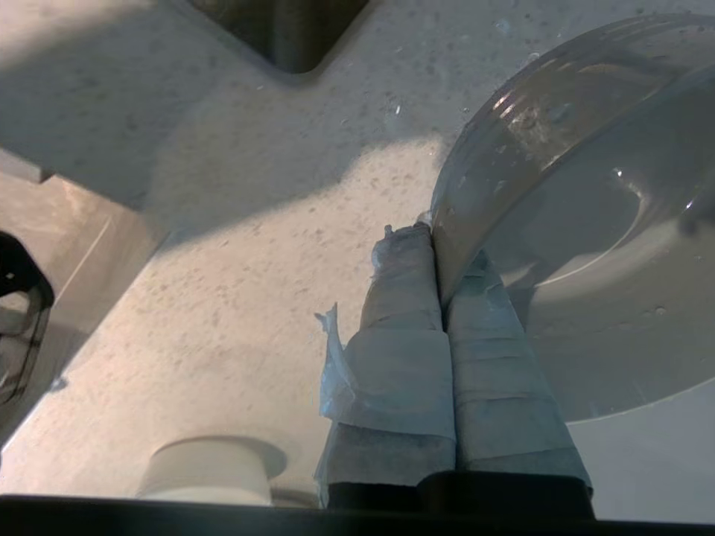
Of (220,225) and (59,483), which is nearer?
(220,225)

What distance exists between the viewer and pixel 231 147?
0.747ft

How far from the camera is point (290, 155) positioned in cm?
23.4

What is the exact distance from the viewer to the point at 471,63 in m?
0.22

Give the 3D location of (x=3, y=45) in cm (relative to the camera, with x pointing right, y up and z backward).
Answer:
(-13.4, 8.4, -18.9)

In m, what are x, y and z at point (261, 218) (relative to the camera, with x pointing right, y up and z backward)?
(-0.051, 0.026, -0.257)

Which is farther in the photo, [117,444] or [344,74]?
[117,444]

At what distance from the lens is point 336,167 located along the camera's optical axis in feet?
0.79

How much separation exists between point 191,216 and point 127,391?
0.15 metres

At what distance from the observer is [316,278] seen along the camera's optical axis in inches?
11.47

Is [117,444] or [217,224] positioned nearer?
[217,224]

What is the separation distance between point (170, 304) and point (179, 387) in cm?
7.9

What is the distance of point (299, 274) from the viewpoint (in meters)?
0.29

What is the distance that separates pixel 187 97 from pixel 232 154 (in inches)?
1.24

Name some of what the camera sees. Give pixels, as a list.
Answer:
- pink bowl (637, 224)

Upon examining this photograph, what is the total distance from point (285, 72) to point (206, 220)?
0.09 m

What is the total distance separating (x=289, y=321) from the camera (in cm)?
31.3

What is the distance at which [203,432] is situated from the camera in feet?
1.23
